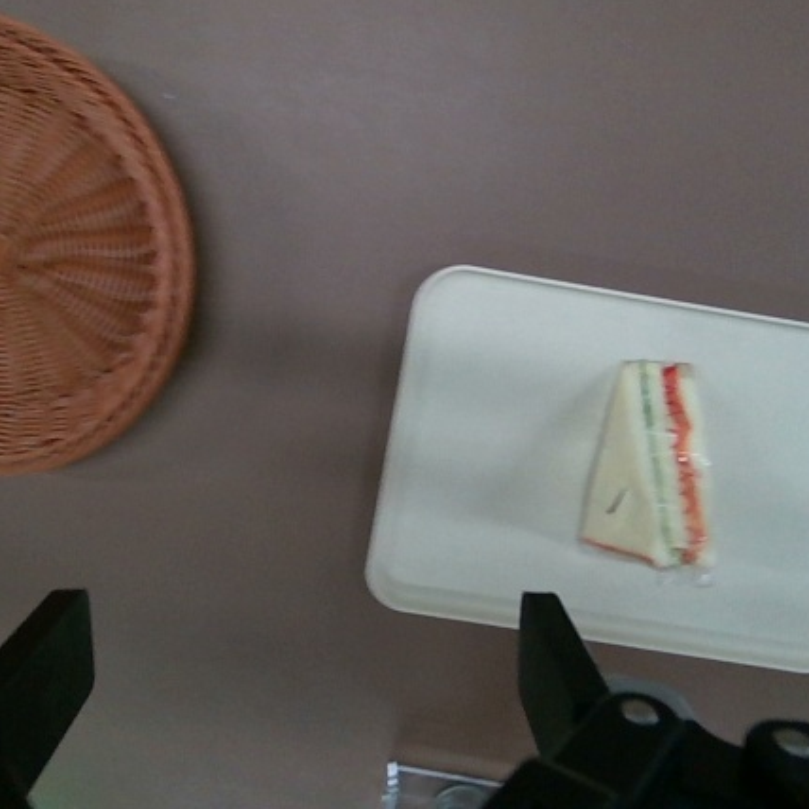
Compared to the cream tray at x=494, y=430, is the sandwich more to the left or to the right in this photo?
right
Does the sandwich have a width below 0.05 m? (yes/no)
no
